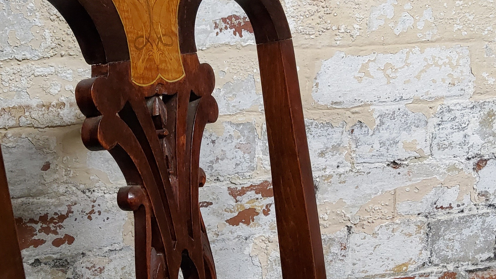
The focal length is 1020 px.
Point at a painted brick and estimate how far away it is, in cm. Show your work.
Position in the image: (404, 66)
Opposite edges: (314, 83), (469, 70)
Apparent size = √((469 - 314)² + (83 - 70)²) = 156 px
Real size ≈ 22.0 cm
Depth = focal length × real size / apparent size = 1020 × 22.0 / 156 = 143.8 cm
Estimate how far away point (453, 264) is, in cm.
152.6
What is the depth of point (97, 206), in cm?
132.8
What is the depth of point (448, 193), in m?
1.502
